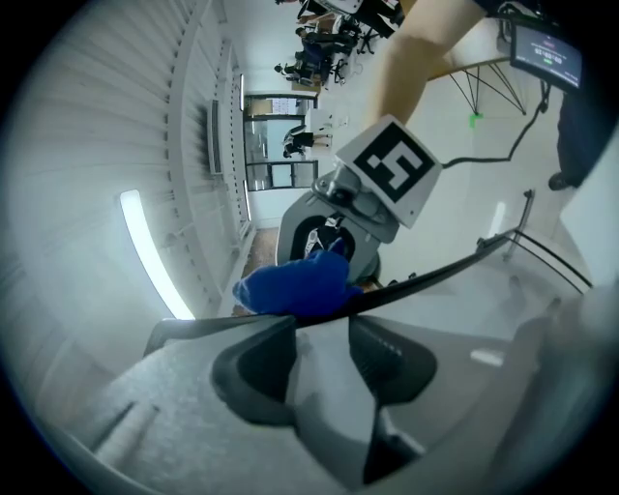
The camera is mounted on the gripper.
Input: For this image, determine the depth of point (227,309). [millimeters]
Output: 2096
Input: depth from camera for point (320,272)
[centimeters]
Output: 11.6
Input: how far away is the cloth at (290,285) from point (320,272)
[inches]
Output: 1.0
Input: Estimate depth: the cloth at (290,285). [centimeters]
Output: 11.2
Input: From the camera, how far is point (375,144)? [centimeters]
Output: 11.0
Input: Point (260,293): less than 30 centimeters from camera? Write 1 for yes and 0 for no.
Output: 1
